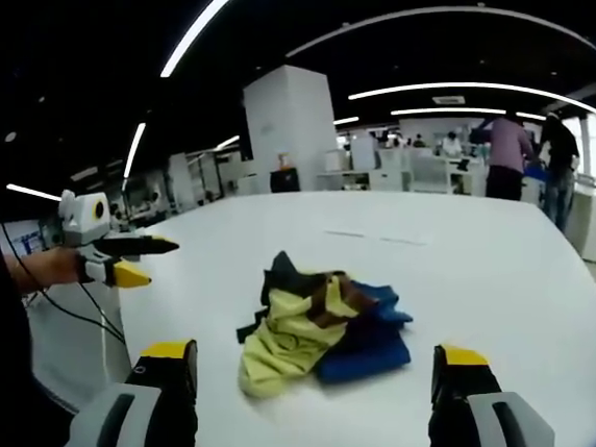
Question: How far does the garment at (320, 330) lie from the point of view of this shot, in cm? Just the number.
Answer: 20.3

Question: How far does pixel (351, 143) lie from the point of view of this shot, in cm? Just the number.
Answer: 249.8

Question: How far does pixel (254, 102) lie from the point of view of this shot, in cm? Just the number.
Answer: 324.8

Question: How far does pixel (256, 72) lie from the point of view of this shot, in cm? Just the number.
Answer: 294.6

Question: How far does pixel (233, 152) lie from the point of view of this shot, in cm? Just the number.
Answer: 507.9

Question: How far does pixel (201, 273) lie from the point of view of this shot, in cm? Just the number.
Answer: 50.8

